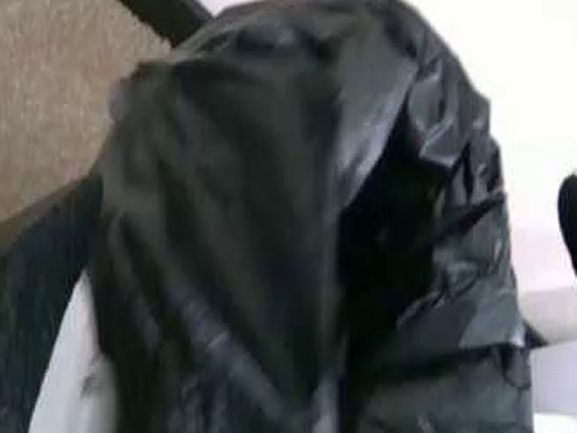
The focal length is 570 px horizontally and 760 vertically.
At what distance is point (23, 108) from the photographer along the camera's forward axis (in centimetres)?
44.0

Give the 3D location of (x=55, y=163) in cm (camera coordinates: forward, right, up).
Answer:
(45.2, -18.8, 3.2)

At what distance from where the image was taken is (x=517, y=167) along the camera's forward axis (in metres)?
0.676

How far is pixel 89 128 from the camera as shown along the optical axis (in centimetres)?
48.2

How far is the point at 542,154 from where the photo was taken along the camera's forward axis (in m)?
0.656

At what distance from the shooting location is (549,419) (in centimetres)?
88.8

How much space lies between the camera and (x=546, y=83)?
0.572 metres

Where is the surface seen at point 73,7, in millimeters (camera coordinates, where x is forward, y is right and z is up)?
(490, -190, 137)

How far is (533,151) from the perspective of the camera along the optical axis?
65.4cm

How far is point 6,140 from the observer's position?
1.389 ft

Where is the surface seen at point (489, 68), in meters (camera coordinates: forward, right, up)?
(0.561, 0.200, 0.111)

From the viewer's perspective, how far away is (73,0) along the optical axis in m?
0.491
